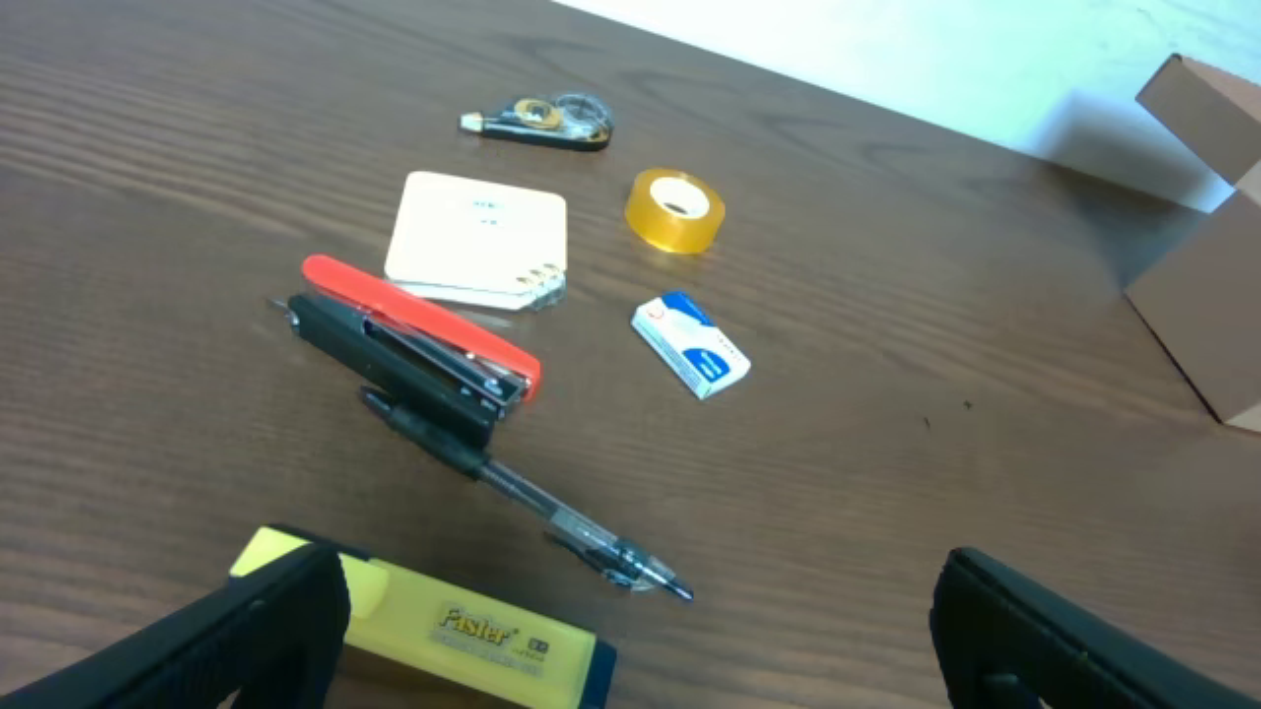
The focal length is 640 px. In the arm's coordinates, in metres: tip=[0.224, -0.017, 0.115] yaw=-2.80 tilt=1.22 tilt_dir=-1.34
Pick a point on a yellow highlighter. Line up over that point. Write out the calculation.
Yellow highlighter: at (448, 631)
Where the gripper would land: below the picture
Offset right in the picture ~ -0.021 m
Offset up in the picture ~ 0.028 m
Picture right, in the arm's axes = (cos(yaw), sin(yaw)) = (cos(-2.80), sin(-2.80)) = (-0.942, -0.335)
Picture up, in the arm's axes = (-sin(yaw), cos(yaw)) = (0.335, -0.942)
Move = offset right * picture right + offset up * picture up = -0.021 * (-0.942, -0.335) + 0.028 * (0.335, -0.942) = (0.029, -0.019) m
New position = tip + move = (0.224, -0.017) + (0.029, -0.019) = (0.253, -0.036) m
Distance to move = sqrt(0.029**2 + (-0.019)**2) = 0.035 m
Lined up already (within 0.02 m)? 0.035 >= 0.02, so no
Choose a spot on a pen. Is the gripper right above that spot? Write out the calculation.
Pen: at (611, 552)
Where the gripper would land: below the picture
Offset right in the picture ~ 0.030 m
Offset up in the picture ~ 0.063 m
Picture right, in the arm's axes = (cos(yaw), sin(yaw)) = (cos(-2.80), sin(-2.80)) = (-0.942, -0.335)
Picture up, in the arm's axes = (-sin(yaw), cos(yaw)) = (0.335, -0.942)
Move = offset right * picture right + offset up * picture up = 0.030 * (-0.942, -0.335) + 0.063 * (0.335, -0.942) = (-0.007, -0.069) m
New position = tip + move = (0.224, -0.017) + (-0.007, -0.069) = (0.217, -0.086) m
Distance to move = sqrt((-0.007)**2 + (-0.069)**2) = 0.069 m
Lined up (within 0.02 m)? 0.069 >= 0.02, so no
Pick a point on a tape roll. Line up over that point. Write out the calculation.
Tape roll: at (676, 209)
Where the gripper would land: below the picture
Offset right in the picture ~ 0.057 m
Offset up in the picture ~ 0.266 m
Picture right, in the arm's axes = (cos(yaw), sin(yaw)) = (cos(-2.80), sin(-2.80)) = (-0.942, -0.335)
Picture up, in the arm's axes = (-sin(yaw), cos(yaw)) = (0.335, -0.942)
Move = offset right * picture right + offset up * picture up = 0.057 * (-0.942, -0.335) + 0.266 * (0.335, -0.942) = (0.035, -0.270) m
New position = tip + move = (0.224, -0.017) + (0.035, -0.270) = (0.259, -0.287) m
Distance to move = sqrt(0.035**2 + (-0.270)**2) = 0.272 m
Lined up already (within 0.02 m)? 0.272 >= 0.02, so no
